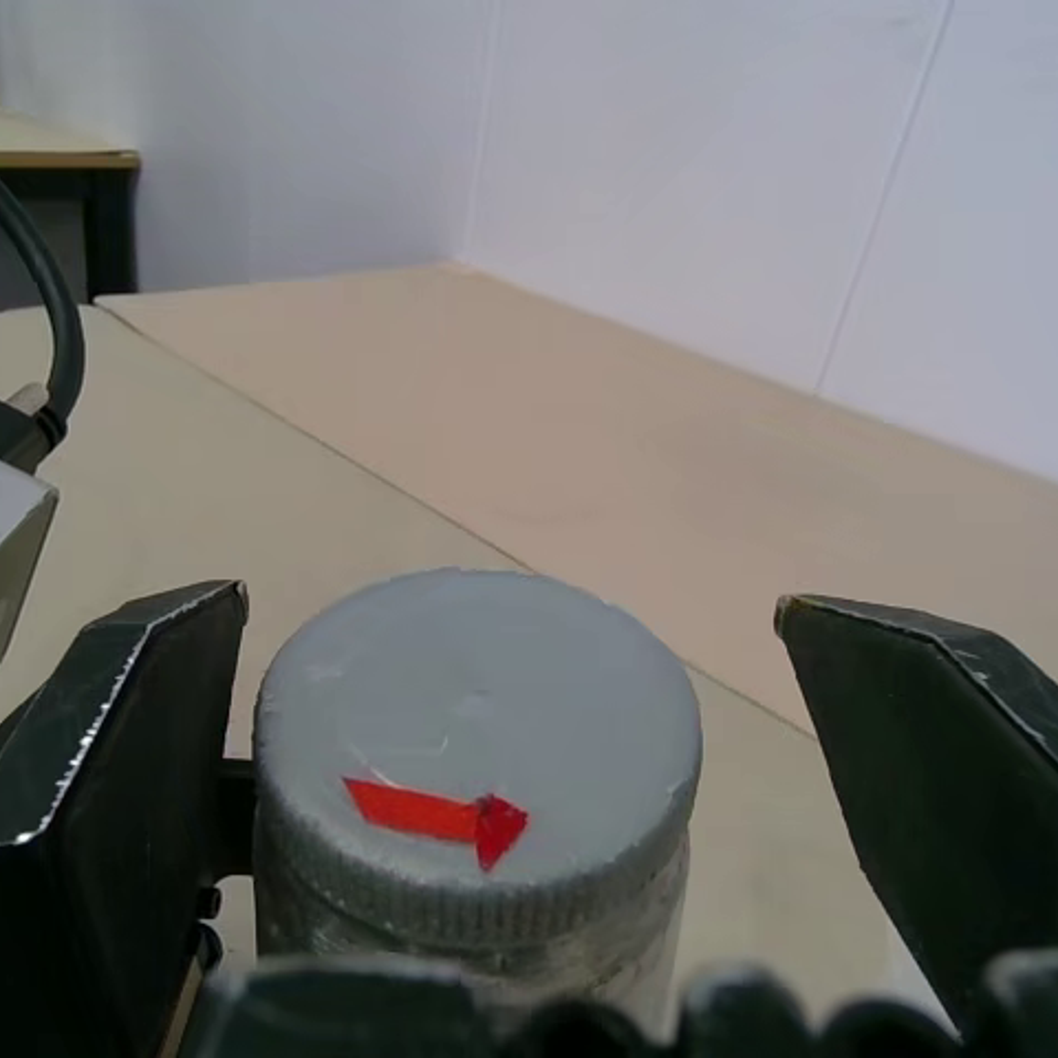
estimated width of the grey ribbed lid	4.0 centimeters
